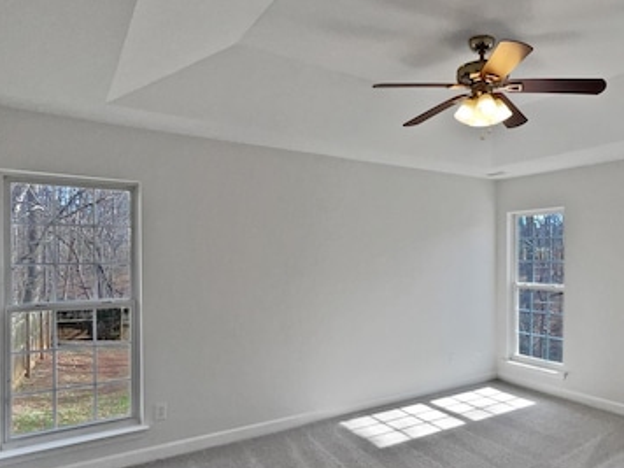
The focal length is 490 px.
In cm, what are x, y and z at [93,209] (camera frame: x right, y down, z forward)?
(-143, -14, 370)

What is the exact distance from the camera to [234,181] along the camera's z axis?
4.07 metres

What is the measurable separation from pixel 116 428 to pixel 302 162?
97.0 inches

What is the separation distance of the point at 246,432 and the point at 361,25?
3070 mm

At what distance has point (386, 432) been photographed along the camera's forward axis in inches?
154

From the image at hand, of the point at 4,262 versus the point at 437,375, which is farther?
the point at 437,375

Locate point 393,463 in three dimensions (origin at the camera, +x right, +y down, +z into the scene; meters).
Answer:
(0.58, 1.64, 3.30)

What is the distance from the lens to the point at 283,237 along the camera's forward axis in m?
4.23

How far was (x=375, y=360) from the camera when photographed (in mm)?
4626

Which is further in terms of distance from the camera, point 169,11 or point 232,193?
point 232,193

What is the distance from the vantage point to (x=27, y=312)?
3.51 metres

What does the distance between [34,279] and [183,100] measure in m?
1.51

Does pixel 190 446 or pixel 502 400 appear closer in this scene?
pixel 190 446

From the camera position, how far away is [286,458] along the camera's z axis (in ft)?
11.6

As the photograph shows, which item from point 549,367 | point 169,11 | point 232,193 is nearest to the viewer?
point 169,11

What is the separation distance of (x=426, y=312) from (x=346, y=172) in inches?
65.8

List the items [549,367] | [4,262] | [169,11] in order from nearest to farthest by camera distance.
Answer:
[169,11] → [4,262] → [549,367]

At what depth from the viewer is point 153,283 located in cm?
374

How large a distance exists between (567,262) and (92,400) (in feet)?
14.2

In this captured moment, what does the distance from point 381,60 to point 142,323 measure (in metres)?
2.42

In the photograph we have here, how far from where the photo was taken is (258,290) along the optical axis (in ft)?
13.5

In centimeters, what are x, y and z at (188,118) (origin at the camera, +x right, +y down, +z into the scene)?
(-78, -75, 357)

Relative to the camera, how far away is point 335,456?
3496 millimetres
